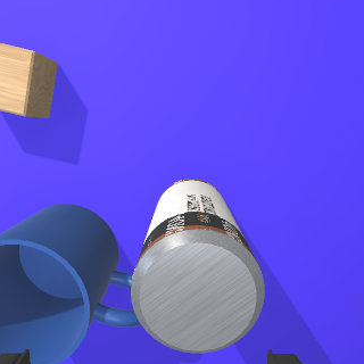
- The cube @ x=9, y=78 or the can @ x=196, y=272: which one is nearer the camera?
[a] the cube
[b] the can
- b
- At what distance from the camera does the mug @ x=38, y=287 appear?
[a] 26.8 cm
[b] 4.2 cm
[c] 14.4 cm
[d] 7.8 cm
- a
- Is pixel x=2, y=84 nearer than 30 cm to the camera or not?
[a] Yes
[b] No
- a
